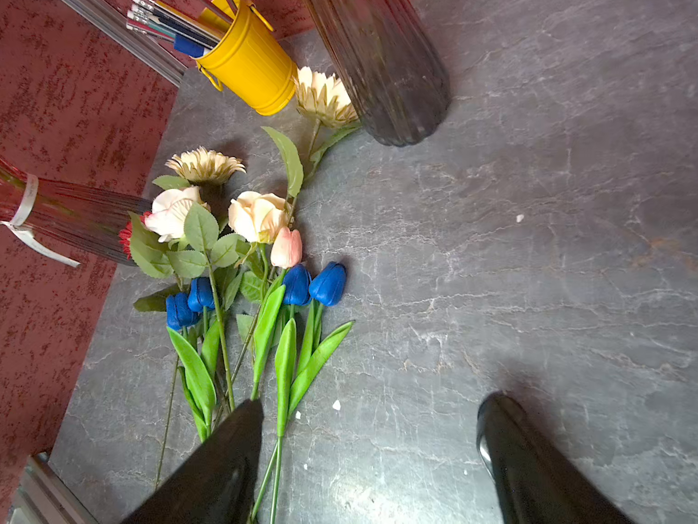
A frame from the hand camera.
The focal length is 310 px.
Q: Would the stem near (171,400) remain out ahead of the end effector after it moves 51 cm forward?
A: No
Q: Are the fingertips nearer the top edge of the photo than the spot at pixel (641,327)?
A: No
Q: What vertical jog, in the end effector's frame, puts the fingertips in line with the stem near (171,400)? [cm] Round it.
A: Down by 26 cm
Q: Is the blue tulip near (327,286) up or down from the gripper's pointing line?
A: Down
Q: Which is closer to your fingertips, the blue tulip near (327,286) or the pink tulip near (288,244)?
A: The blue tulip
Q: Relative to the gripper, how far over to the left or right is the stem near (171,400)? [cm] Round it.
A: Left by 26 cm
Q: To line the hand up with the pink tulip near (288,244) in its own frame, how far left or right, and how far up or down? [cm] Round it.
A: Left by 10 cm, down by 7 cm
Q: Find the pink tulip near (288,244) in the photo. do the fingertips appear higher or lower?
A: Lower
